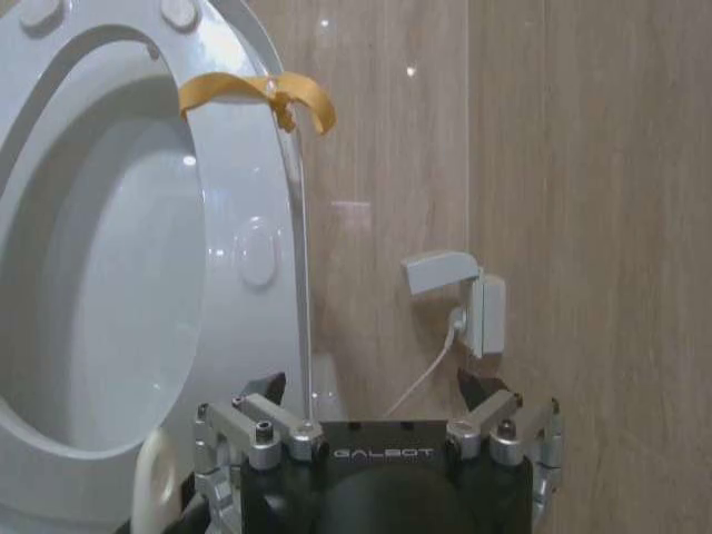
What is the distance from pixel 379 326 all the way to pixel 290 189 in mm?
343

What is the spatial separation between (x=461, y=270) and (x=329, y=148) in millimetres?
278

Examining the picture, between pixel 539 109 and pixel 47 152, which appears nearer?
pixel 47 152

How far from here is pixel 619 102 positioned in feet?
1.093

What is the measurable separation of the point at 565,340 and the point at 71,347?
542mm

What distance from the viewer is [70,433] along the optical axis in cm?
34.4

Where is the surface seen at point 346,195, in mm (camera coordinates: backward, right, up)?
(-631, -27, 99)

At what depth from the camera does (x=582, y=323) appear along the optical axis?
1.271ft

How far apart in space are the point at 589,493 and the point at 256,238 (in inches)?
15.75

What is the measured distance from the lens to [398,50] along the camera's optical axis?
641 millimetres

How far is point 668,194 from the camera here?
0.286m

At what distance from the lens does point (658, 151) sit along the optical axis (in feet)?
0.966

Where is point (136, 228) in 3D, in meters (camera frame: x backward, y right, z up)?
(-0.390, -0.250, 0.034)

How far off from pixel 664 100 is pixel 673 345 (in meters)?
0.149

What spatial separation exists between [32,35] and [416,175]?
1.664 feet

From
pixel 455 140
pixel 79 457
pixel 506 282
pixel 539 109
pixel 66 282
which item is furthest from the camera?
pixel 455 140

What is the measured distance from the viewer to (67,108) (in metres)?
0.355

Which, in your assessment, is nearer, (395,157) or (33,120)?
(33,120)

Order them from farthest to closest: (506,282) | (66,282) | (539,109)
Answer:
(506,282) → (539,109) → (66,282)

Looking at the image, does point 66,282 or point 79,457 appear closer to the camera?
point 79,457

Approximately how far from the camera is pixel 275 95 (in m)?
0.331

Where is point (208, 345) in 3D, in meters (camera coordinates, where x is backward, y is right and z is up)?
(-0.297, -0.129, -0.047)

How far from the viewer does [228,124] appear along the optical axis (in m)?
0.327
